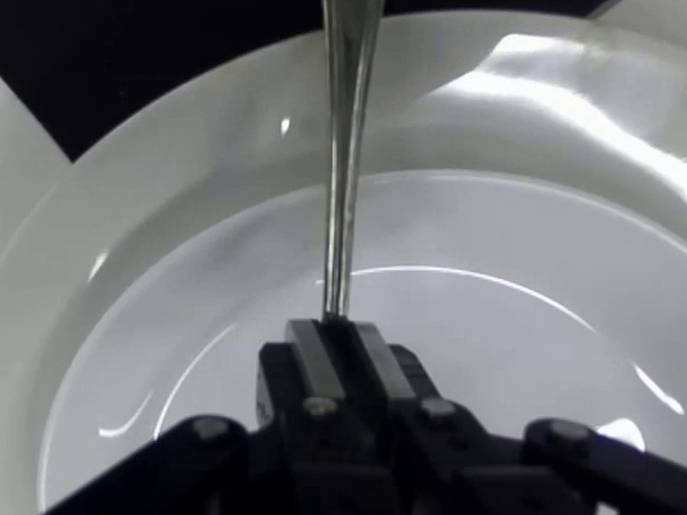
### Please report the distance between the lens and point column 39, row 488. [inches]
7.9

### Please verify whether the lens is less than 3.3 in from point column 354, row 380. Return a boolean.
False

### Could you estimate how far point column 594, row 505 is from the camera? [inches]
4.8

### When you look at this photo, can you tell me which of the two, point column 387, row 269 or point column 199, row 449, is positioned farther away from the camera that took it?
point column 387, row 269

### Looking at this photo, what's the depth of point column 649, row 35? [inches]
7.8

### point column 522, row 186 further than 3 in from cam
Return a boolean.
True

